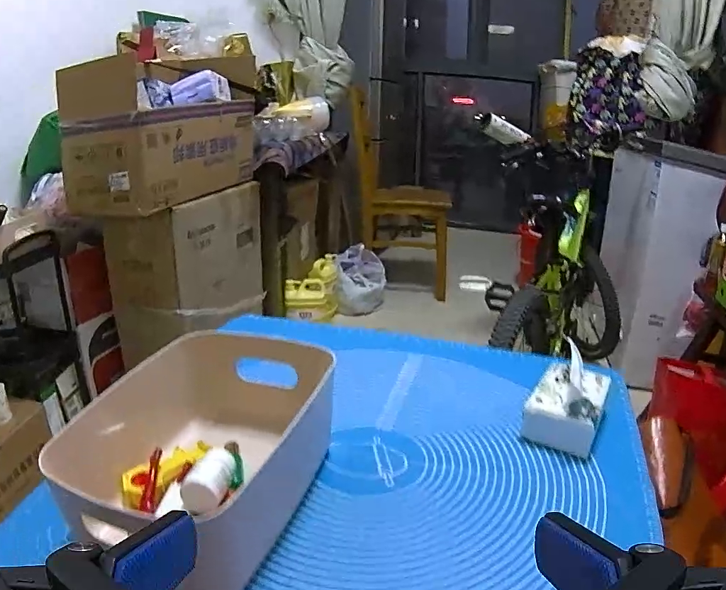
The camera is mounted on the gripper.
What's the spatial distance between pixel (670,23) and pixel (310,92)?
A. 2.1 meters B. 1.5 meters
B. 1.5 meters

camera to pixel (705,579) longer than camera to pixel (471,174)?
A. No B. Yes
A. No

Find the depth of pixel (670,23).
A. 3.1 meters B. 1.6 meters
B. 1.6 meters

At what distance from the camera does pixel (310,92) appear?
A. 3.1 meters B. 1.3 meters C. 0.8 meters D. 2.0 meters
D. 2.0 meters

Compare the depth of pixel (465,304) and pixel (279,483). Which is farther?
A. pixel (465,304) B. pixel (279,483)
A. pixel (465,304)

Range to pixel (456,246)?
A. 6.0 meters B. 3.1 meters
B. 3.1 meters

